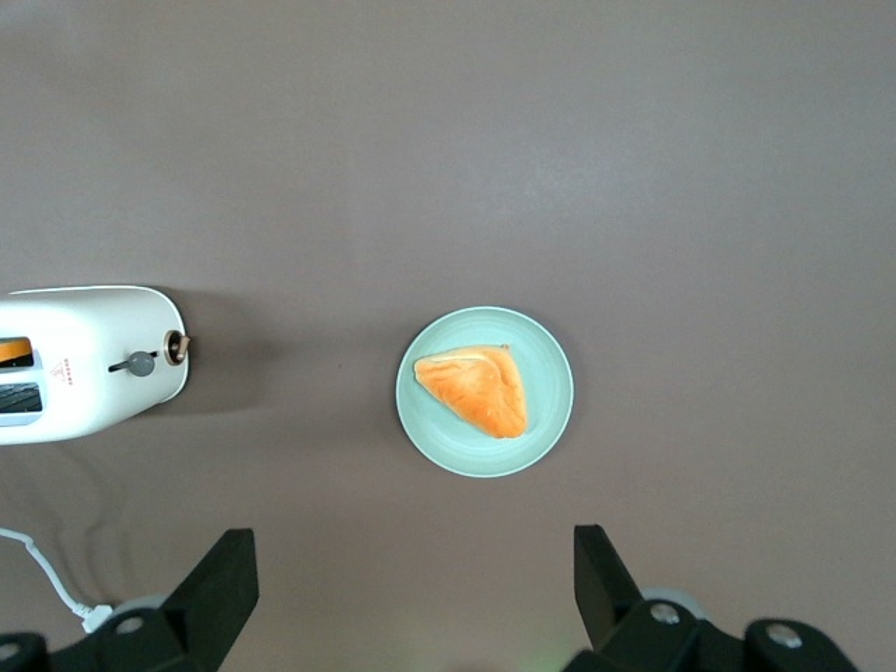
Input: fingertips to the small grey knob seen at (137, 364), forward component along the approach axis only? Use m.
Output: 0.343 m
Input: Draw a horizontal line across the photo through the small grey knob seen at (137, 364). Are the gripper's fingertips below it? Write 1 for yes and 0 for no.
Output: 1
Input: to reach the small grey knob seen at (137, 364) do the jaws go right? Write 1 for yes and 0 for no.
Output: 0
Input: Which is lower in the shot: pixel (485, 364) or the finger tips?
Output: the finger tips
